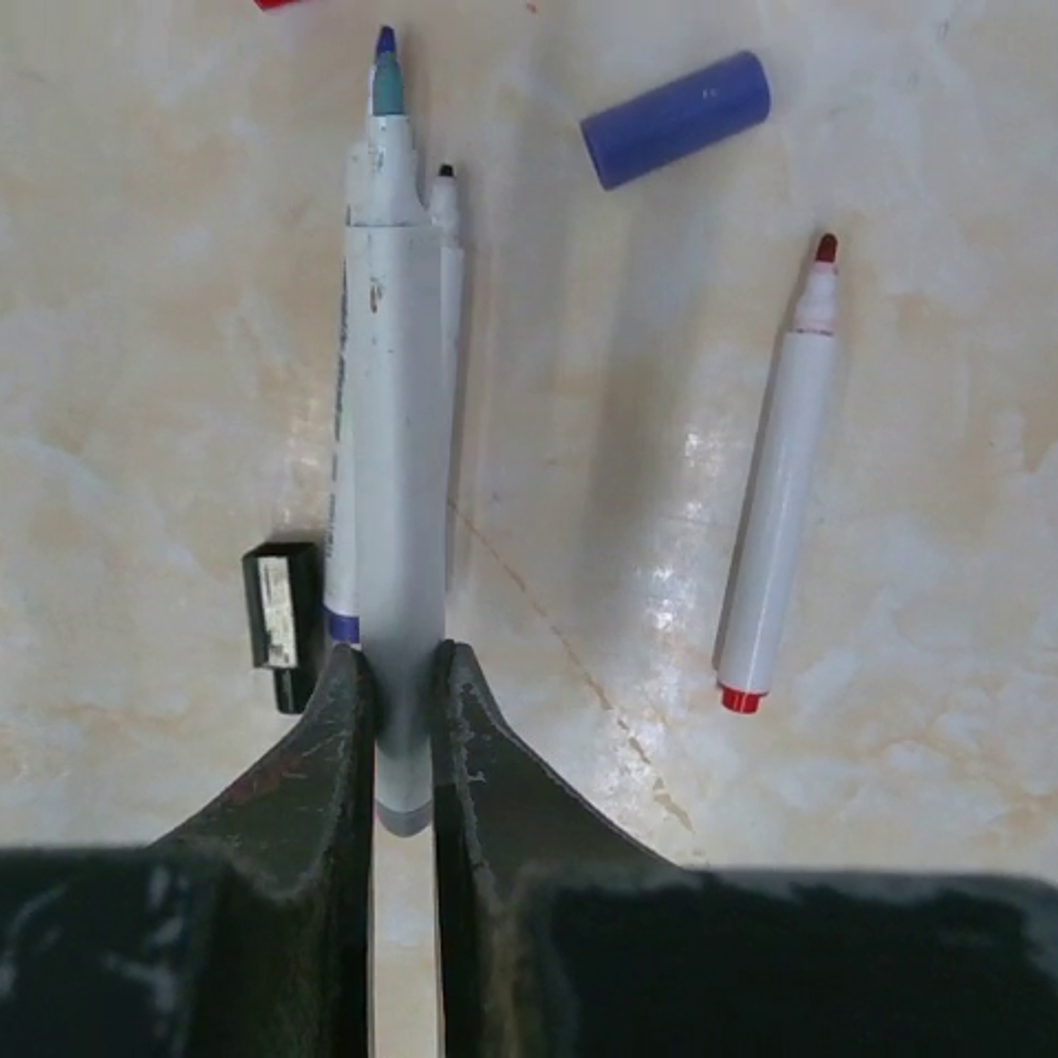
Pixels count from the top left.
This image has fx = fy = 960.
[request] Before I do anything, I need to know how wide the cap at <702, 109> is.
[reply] 12 mm
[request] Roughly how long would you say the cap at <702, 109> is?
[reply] 31 mm
